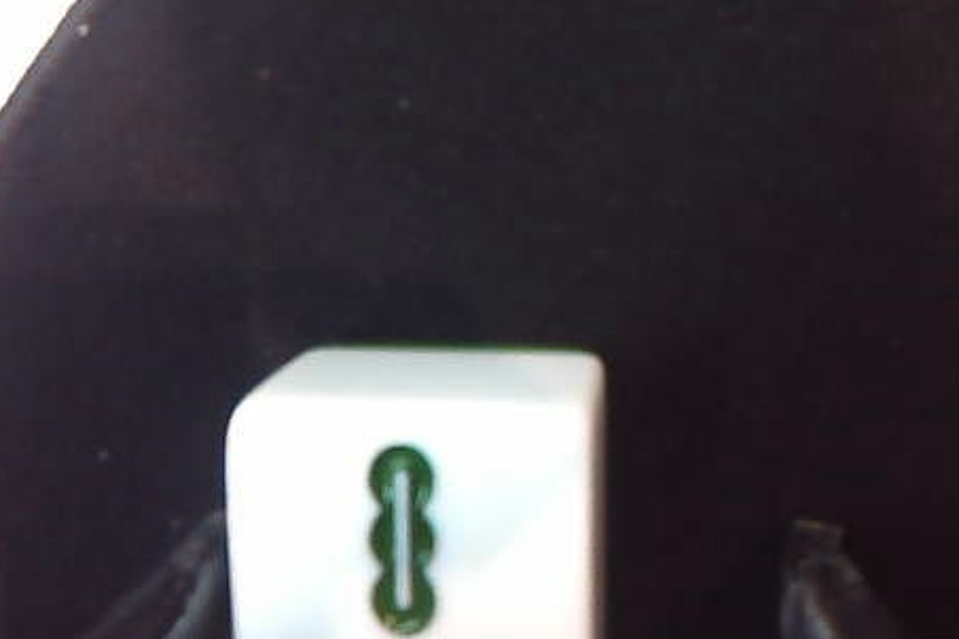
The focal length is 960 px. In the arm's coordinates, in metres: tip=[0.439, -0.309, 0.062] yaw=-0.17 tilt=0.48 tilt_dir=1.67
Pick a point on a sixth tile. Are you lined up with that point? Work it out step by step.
Sixth tile: at (415, 523)
Spot straight below the gripper: (506, 569)
Gap right in the image: about -0.005 m
Gap up in the image: about 0.007 m
Image right, in the arm's axes = (cos(yaw), sin(yaw)) = (cos(-0.17), sin(-0.17)) = (0.986, -0.169)
Image up, in the arm's axes = (-sin(yaw), cos(yaw)) = (0.169, 0.986)
Move = gap right * image right + gap up * image up = -0.005 * (0.986, -0.169) + 0.007 * (0.169, 0.986) = (-0.004, 0.008) m
Target = tip + move = (0.439, -0.309) + (-0.004, 0.008) = (0.435, -0.301) m
Distance to move = sqrt((-0.004)^2 + 0.008^2) = 0.009 m
Lined up (within 0.02 m)? 0.009 < 0.02, so yes
